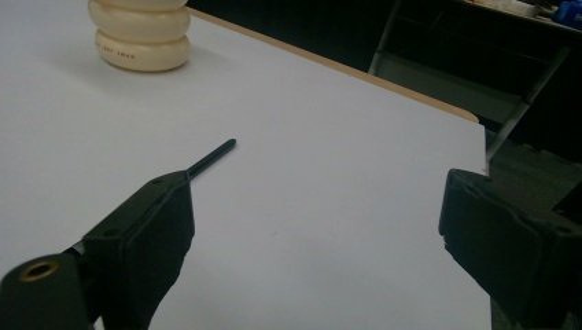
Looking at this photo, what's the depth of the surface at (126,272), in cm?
Around 6.0 centimetres.
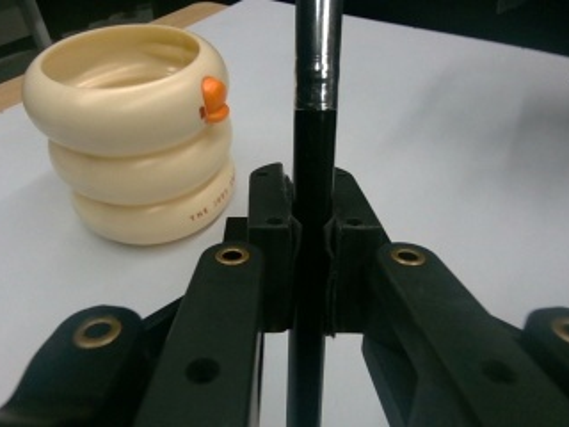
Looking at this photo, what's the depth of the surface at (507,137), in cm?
Around 32.9 centimetres.
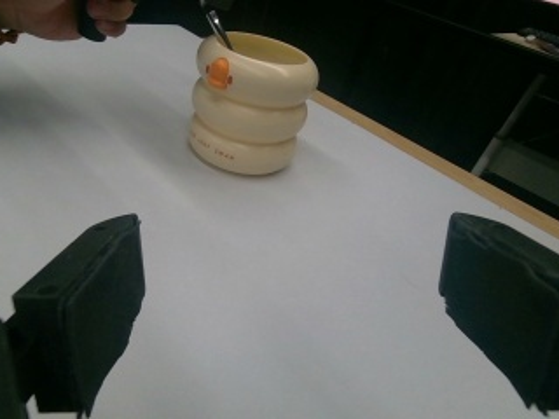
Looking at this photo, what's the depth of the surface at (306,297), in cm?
Around 24.5 centimetres.
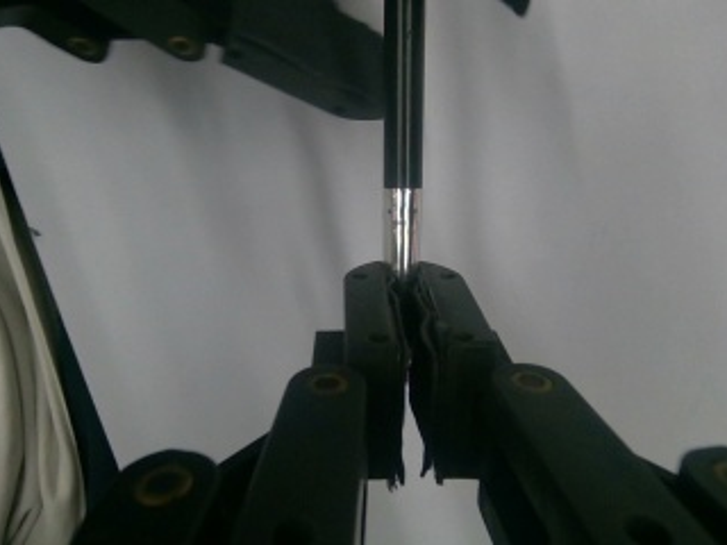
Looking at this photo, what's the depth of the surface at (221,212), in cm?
Around 15.3 centimetres.
